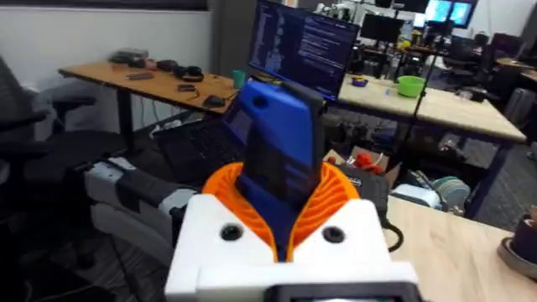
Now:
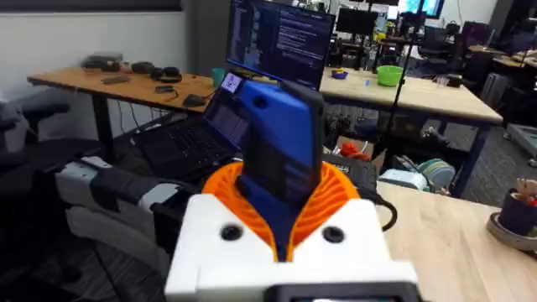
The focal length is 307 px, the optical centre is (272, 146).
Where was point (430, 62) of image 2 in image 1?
[455, 73]
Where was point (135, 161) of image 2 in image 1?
[153, 155]
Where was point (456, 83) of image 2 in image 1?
[480, 97]
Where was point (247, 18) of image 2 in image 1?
[271, 23]
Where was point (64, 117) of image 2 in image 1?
[89, 109]
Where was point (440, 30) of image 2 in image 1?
[468, 41]
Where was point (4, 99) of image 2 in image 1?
[36, 89]
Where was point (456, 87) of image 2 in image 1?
[479, 102]
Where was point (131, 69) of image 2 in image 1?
[156, 66]
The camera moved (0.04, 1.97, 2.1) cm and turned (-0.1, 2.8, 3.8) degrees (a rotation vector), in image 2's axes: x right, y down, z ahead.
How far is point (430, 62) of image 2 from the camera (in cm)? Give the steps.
Match in image 1: (455, 73)
Lens distortion: small
Corrected for the turn = (455, 73) rotated by (0.1, -2.8, -3.8) degrees = (430, 63)
Parallax in y = 63 − 62 = 1 px, too small to triangulate
Depth ≈ 594.9 cm
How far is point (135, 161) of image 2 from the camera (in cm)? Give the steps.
Match in image 1: (153, 155)
Lens distortion: small
Corrected for the turn = (153, 155) rotated by (0.1, -2.8, -3.8) degrees = (136, 163)
Parallax in y = 163 − 161 = 2 px, too small to triangulate
Depth ≈ 254.6 cm
